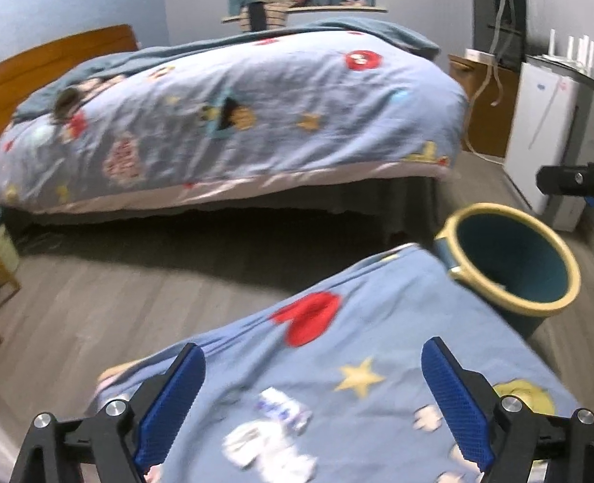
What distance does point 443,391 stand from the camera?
8.5cm

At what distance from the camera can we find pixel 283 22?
7.875 feet

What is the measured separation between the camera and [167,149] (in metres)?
0.67

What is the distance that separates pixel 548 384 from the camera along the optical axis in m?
0.23

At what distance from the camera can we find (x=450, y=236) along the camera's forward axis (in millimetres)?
419

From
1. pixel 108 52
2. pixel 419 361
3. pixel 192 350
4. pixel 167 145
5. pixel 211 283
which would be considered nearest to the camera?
pixel 192 350

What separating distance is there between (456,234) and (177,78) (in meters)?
0.73

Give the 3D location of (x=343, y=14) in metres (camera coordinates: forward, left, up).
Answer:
(2.302, -0.416, 2.265)

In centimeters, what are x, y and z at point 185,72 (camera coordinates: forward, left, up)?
(63.8, 28.9, 43.4)

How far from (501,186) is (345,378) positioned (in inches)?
47.43

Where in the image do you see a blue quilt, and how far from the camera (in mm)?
(228, 124), 615 mm

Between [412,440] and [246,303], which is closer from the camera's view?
[412,440]

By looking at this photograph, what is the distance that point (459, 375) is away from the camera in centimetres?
7.9

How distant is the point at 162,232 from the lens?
0.95 metres

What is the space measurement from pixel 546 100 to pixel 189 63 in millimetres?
1137

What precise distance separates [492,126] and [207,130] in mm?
1364

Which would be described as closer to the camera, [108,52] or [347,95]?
[347,95]

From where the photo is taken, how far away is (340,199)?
65.2 centimetres
